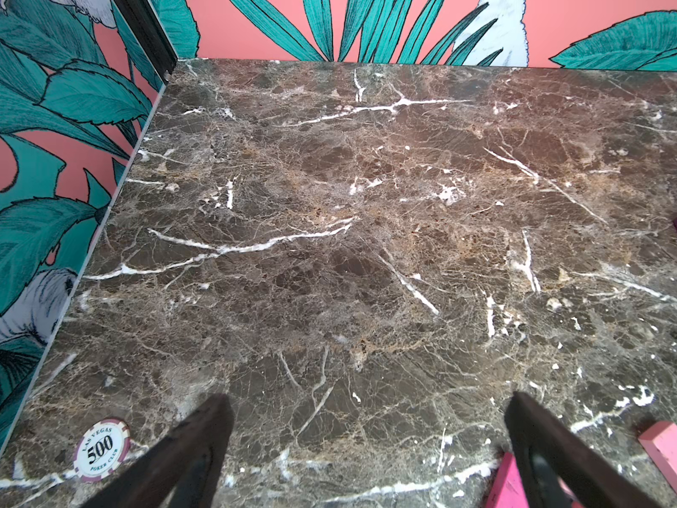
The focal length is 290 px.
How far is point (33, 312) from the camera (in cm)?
29.2
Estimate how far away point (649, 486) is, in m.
0.23
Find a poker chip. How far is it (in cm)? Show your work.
Pixel: (102, 449)
Opposite edges: (85, 433), (118, 466)
Apparent size = sqrt((118 - 85)^2 + (466 - 433)^2) = 47 px
True size ≈ 4.0 cm
Distance = focal length * true size / apparent size = 290 * 4.0 / 47 = 24.7 cm
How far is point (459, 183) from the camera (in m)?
0.36
